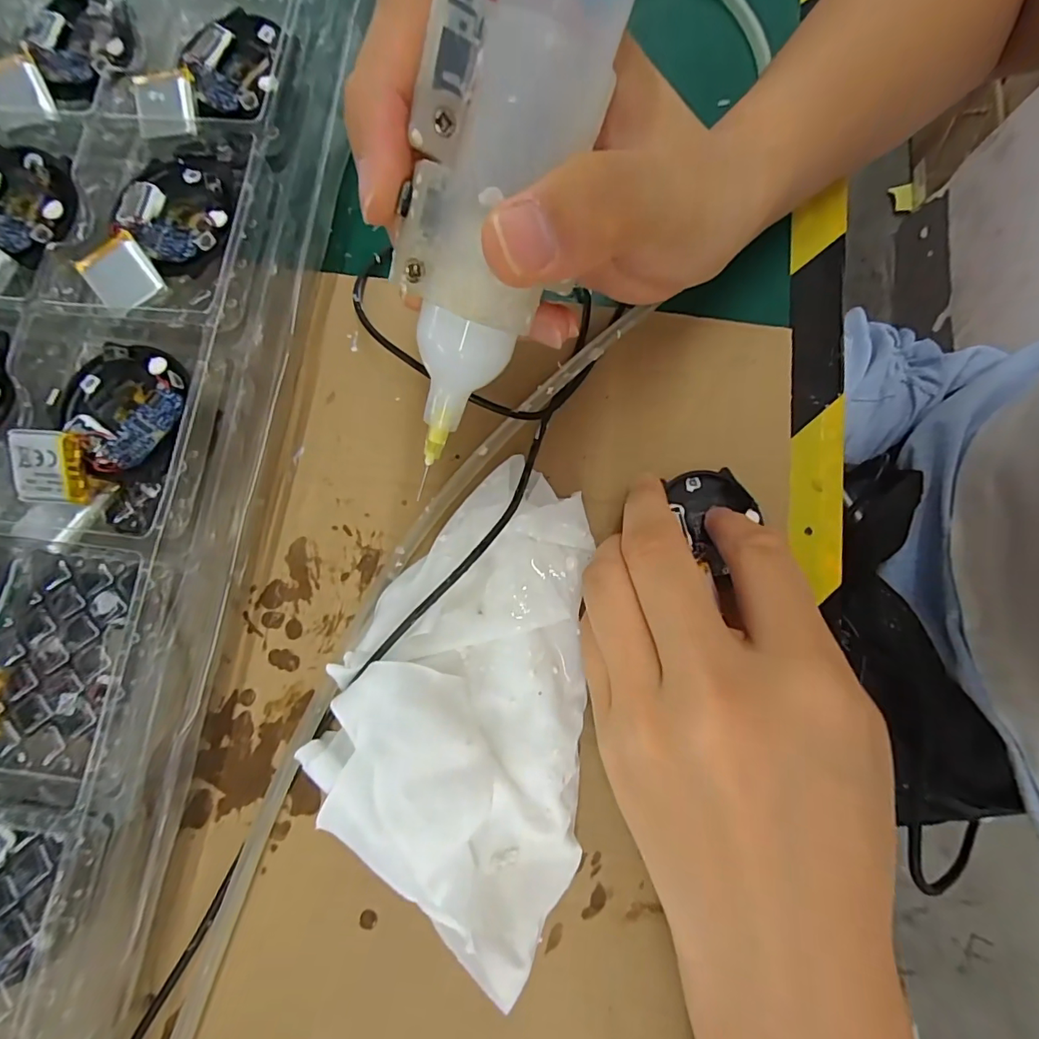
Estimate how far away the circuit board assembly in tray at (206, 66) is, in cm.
17.6
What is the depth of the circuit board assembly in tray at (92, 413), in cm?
15.2
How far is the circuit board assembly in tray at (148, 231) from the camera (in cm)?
16.4
